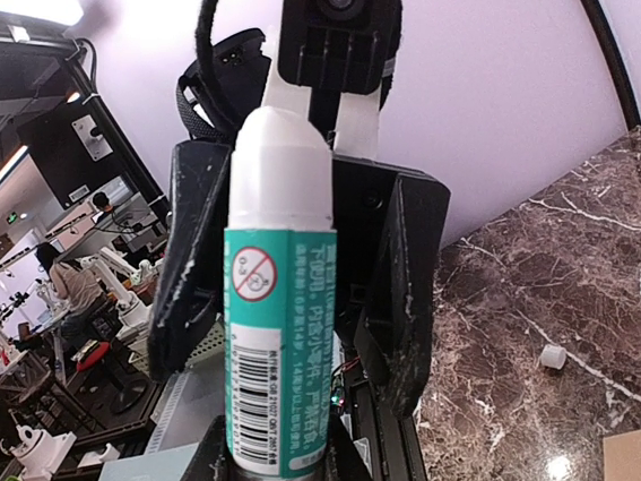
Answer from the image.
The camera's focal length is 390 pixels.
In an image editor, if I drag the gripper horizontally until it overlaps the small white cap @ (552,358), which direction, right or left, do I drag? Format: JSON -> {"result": "right"}
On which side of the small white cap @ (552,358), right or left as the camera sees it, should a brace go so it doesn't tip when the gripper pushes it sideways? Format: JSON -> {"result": "right"}
